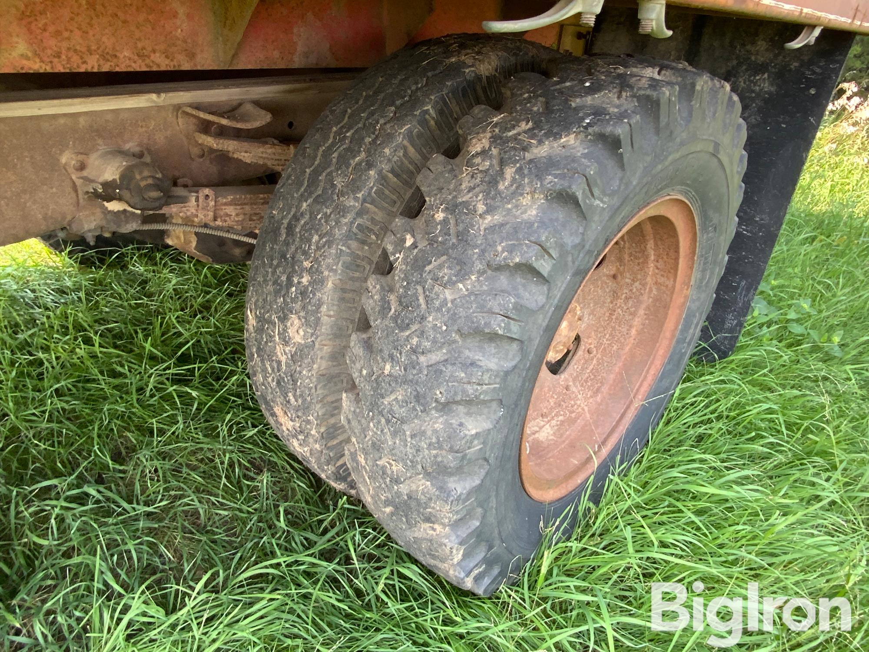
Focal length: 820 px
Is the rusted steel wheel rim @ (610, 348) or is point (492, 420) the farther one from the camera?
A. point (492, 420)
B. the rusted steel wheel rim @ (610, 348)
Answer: B
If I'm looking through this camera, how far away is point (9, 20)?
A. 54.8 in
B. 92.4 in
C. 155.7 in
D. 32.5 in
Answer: D
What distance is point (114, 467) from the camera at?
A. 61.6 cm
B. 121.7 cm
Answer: B
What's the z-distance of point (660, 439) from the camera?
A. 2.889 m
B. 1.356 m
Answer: B
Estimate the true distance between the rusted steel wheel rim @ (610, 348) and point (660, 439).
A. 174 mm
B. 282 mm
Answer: A
